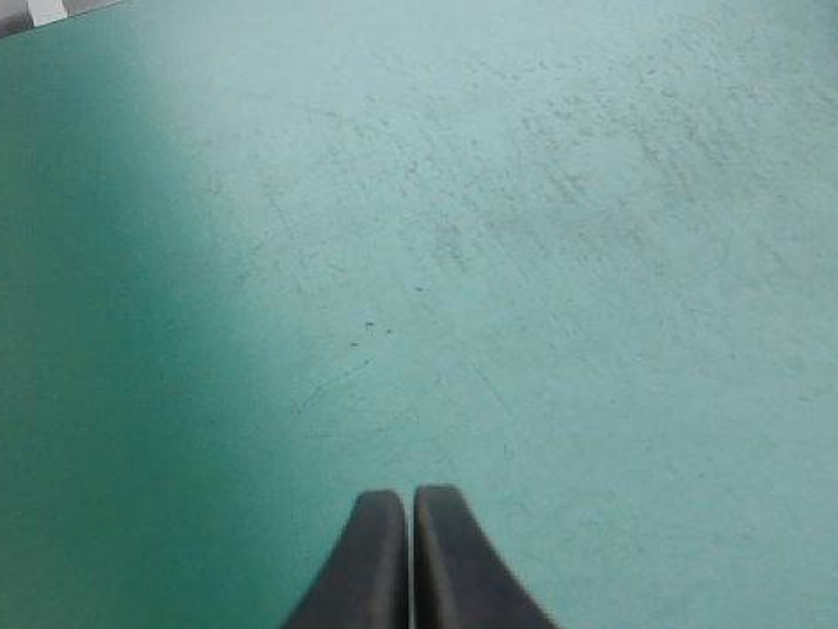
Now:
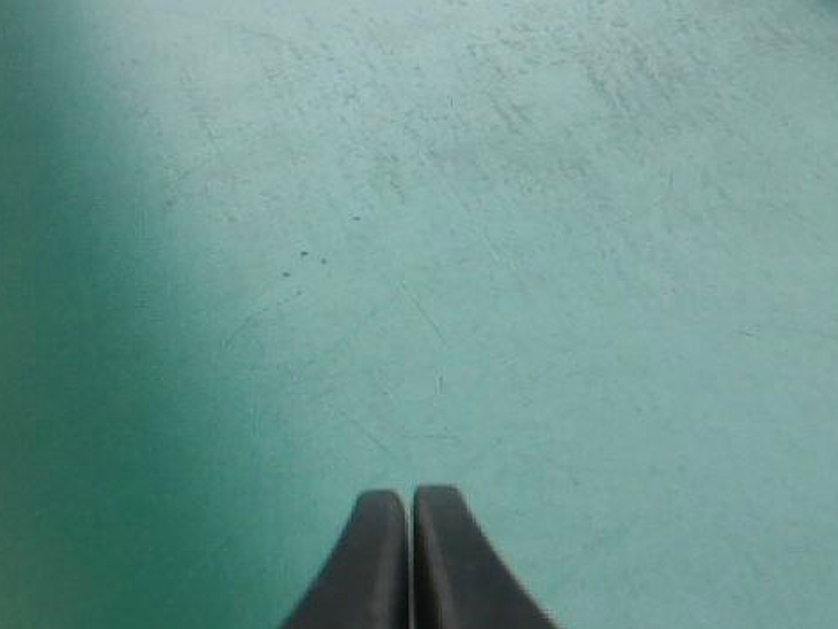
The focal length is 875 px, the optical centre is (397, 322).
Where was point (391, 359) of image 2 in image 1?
[456, 427]
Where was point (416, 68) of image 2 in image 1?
[472, 141]
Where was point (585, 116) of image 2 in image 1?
[638, 184]
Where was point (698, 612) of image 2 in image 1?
out of view
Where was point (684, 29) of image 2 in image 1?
[734, 96]
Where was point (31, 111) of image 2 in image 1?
[112, 191]
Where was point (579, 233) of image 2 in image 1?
[636, 300]
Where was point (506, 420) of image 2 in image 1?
[570, 487]
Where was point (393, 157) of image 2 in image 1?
[452, 228]
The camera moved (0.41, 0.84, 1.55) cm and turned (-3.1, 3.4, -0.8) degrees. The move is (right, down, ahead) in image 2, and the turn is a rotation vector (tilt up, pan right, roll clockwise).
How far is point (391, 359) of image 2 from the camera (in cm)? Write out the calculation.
In image 1: (456, 427)
Lens distortion: small
Corrected for the turn = (456, 427) rotated by (3.1, -3.4, 0.8) degrees = (403, 379)
Parallax in y = 379 − 359 = 20 px
Pixels from centre = 379 − 322 = 57 px
Depth = (focal length × move down − pixels from centre × move ahead) / parallax = (875 × 0.84 − 57 × 1.55) / 20 = (735 − 88.35) / 20 = 646.65 / 20 = 32.3 cm
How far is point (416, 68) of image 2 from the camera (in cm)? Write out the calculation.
In image 1: (472, 141)
Lens distortion: small
Corrected for the turn = (472, 141) rotated by (3.1, -3.4, 0.8) degrees = (423, 92)
Parallax in y = 92 − 68 = 24 px
Pixels from centre = 92 − 322 = -230 px
Depth = (focal length × move down − pixels from centre × move ahead) / parallax = (875 × 0.84 − (-230) × 1.55) / 24 = (735 − (-356.5)) / 24 = 1091.5 / 24 = 45.5 cm
